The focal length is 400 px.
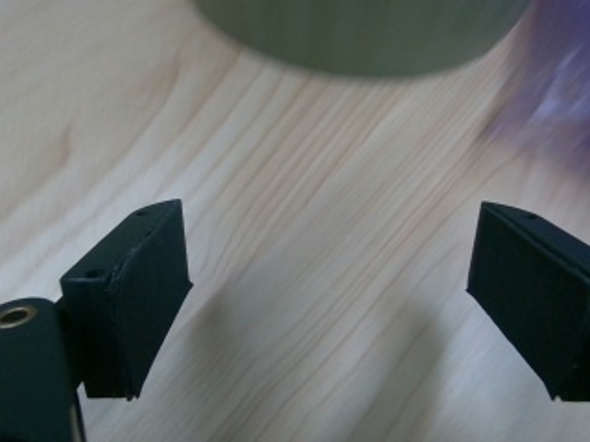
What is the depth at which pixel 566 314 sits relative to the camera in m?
0.069

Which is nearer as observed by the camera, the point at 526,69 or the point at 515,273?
the point at 515,273

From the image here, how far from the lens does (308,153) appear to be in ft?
0.463

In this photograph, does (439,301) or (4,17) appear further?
(4,17)

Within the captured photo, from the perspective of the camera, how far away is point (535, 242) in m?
0.077

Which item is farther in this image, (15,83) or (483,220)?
(15,83)

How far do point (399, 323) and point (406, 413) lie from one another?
0.92 inches

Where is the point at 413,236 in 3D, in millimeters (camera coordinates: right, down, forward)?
(38, 5, 127)

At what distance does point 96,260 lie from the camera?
6.9cm

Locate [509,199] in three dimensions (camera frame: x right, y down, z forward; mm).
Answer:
(73, -7, 135)

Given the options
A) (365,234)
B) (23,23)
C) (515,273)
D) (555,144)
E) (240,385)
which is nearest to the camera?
(515,273)

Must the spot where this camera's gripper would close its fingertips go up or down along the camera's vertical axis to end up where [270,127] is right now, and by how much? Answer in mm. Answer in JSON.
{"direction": "up", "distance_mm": 41}

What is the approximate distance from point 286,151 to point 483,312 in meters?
0.081

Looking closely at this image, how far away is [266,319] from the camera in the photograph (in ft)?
0.372

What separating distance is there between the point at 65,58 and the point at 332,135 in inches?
4.40

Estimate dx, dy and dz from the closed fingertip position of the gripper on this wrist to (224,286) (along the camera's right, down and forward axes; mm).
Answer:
(-31, 12, 4)

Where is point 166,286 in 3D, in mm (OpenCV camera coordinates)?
(-28, 14, 86)

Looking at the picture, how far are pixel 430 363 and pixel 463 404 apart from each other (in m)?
0.013

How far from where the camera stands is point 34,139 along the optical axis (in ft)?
0.460

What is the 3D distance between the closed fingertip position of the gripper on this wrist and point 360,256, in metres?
0.014

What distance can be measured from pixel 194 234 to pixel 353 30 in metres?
0.087

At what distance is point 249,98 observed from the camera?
15.2cm

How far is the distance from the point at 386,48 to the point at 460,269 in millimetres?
82

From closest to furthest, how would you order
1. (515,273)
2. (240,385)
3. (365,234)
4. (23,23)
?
(515,273) → (240,385) → (365,234) → (23,23)

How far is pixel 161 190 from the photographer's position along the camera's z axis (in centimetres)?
13.2

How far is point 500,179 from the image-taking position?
0.455 ft

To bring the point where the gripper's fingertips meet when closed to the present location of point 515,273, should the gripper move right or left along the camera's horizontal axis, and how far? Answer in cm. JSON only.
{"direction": "right", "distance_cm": 3.5}
